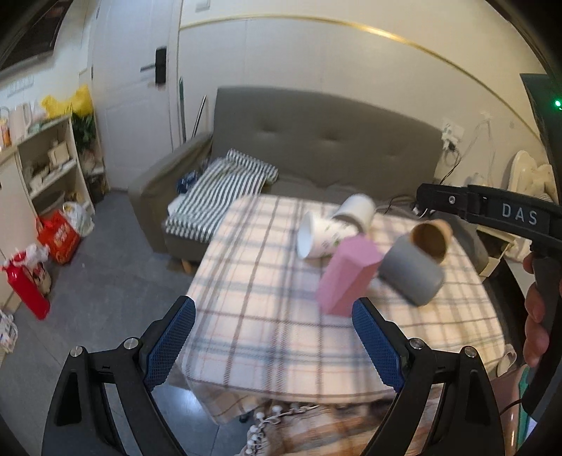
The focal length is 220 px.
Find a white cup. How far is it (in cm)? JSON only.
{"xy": [319, 238], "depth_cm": 30.2}
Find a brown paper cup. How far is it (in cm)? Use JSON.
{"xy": [432, 236], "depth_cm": 37.9}
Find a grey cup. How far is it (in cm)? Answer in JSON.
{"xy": [412, 273], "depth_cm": 26.3}
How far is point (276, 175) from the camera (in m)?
0.984
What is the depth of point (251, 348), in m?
0.223
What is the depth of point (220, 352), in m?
0.215
